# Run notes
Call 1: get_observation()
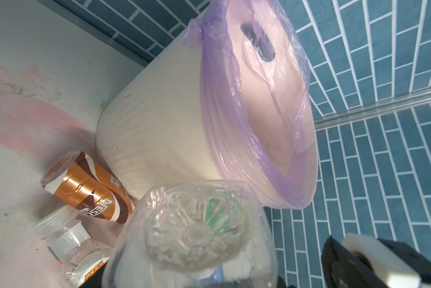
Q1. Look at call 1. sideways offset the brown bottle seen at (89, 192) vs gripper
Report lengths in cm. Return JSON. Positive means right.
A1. {"right_cm": -18.9}

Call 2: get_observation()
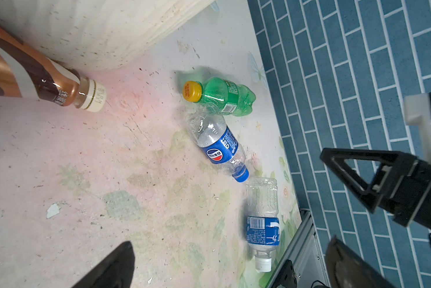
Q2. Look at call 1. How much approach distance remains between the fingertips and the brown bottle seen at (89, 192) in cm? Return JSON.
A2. {"result_cm": 14.9}

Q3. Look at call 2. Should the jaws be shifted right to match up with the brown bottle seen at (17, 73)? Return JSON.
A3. {"result": false}

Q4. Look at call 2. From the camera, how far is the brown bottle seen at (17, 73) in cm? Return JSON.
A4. {"result_cm": 15.8}

